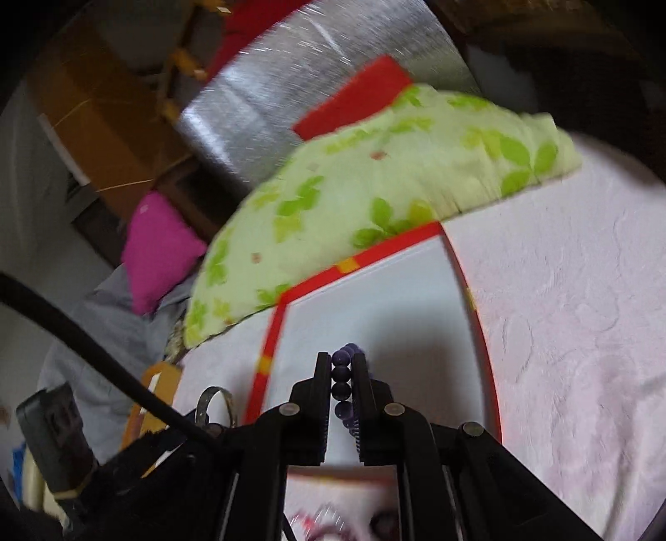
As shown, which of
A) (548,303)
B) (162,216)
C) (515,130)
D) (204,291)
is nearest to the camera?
(548,303)

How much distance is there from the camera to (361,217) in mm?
327

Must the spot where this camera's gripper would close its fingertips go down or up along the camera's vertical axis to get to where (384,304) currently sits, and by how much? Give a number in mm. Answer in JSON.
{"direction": "up", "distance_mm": 23}

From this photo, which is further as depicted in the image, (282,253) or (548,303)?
(282,253)

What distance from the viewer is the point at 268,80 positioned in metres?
0.62

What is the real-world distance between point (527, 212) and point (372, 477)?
340 mm

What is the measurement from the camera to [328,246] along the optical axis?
0.36m

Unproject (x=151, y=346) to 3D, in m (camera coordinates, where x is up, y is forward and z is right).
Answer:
(-0.172, 0.652, -0.598)

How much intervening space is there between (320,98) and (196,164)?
586 millimetres

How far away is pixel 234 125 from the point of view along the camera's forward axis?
0.75 meters

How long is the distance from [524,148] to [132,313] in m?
1.11

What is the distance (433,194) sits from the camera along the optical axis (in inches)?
11.48

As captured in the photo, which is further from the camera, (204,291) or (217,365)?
(204,291)

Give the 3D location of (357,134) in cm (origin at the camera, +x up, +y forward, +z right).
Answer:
(35.2, 48.8, 4.4)

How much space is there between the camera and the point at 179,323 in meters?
0.66

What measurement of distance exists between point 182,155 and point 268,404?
105.7 centimetres

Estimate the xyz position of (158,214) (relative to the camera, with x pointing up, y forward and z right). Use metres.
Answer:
(0.278, 0.710, -0.632)

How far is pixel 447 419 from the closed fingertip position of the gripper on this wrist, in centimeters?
11.6

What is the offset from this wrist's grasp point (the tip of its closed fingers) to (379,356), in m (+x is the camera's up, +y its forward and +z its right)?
(-0.028, 0.122, 0.041)

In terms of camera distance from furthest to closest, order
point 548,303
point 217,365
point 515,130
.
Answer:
point 217,365
point 515,130
point 548,303

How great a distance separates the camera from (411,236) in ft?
1.01

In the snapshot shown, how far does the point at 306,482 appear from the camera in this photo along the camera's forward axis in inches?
8.02

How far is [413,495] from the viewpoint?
0.04 meters

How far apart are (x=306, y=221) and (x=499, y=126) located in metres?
0.32

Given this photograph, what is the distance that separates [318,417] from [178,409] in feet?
1.87

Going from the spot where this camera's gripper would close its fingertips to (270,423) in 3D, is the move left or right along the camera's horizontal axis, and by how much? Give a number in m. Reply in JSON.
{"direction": "left", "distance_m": 0.022}

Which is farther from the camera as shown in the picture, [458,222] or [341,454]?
[458,222]
